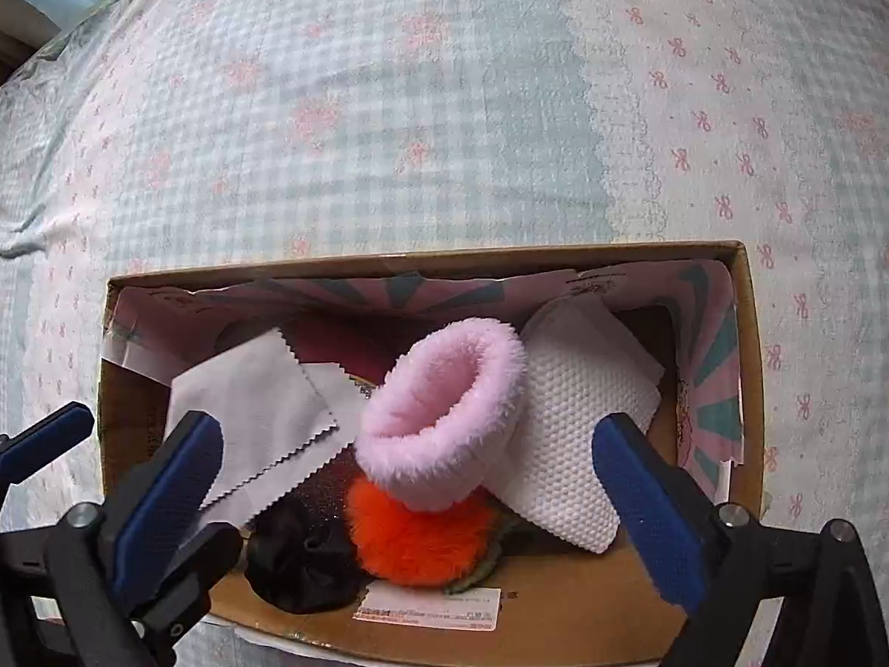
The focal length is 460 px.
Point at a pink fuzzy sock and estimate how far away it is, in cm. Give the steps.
Position in the image: (421, 404)
Opposite edges: (390, 494), (503, 323)
Apparent size = √((503 - 390)² + (494 - 323)²) = 205 px
Real size ≈ 8.1 cm
Distance from the camera = focal length × real size / apparent size = 460 × 8.1 / 205 = 18.2 cm
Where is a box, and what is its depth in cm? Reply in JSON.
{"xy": [573, 611], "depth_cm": 15.1}
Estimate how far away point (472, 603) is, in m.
0.170
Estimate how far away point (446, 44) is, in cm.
29.5
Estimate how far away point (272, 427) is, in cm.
20.0
